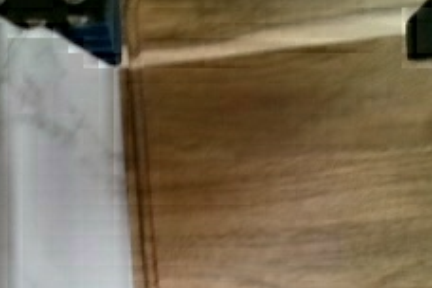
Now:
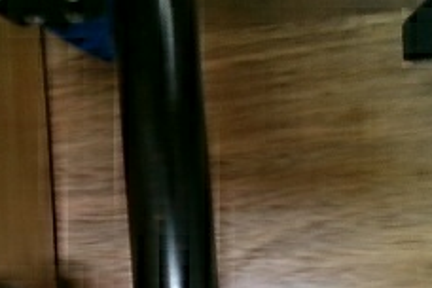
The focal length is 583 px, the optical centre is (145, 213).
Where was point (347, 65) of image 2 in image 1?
[431, 171]
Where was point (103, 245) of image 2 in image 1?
[290, 276]
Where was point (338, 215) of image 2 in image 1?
[431, 257]
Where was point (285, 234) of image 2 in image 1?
[400, 268]
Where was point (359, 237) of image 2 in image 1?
out of view
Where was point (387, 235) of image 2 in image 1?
out of view
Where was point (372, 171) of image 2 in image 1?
out of view
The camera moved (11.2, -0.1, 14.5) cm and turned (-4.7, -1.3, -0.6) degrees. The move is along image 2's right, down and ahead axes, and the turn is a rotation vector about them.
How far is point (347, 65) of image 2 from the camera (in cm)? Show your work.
Match in image 1: (431, 171)
Lens distortion: small
With the camera's turn undone = (431, 171) rotated by (4.7, 1.3, 0.6) degrees = (451, 125)
Shift in x = 451 - 347 = 104 px
Pixels from centre = 451 - 145 = 306 px
Depth = (focal length * move right - pixels from centre * move ahead) / shift = (583 * 11.2 - 306 * 14.5) / 104 = (6529.6 - 4437) / 104 = 2092.6 / 104 = 20.1 cm
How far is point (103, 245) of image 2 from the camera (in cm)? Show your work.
Match in image 1: (290, 276)
Lens distortion: small
With the camera's turn undone = (290, 276) rotated by (4.7, 1.3, 0.6) degrees = (303, 230)
Shift in x = 303 - 103 = 200 px
Pixels from centre = 303 - 145 = 158 px
Depth = (focal length * move right - pixels from centre * move ahead) / shift = (583 * 11.2 - 158 * 14.5) / 200 = (6529.6 - 2291) / 200 = 4238.6 / 200 = 21.2 cm
